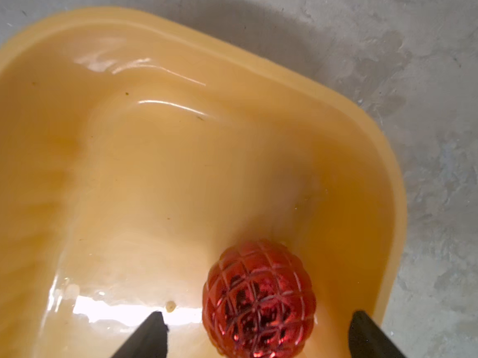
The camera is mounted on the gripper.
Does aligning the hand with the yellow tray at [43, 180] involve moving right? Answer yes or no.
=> No.
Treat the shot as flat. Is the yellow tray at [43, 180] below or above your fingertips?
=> Above.
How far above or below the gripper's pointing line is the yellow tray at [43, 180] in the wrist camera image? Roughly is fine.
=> Up by 3 cm.
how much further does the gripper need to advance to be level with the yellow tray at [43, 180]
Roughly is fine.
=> 5 cm.
